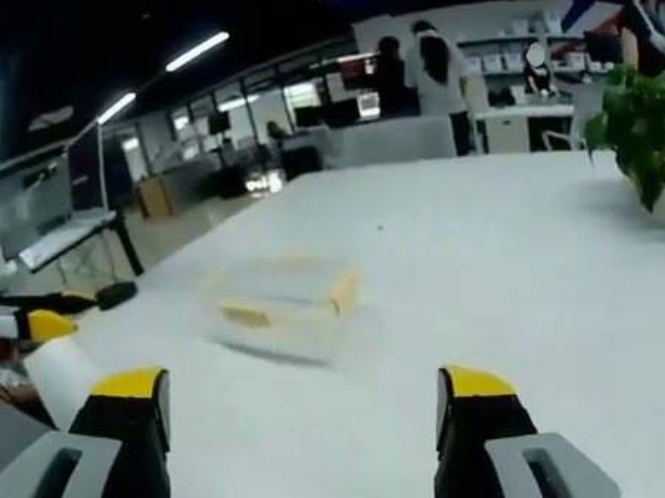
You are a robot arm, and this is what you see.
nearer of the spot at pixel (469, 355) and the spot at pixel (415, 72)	spot at pixel (469, 355)
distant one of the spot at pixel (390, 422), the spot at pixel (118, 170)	spot at pixel (118, 170)
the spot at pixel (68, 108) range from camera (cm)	323.2
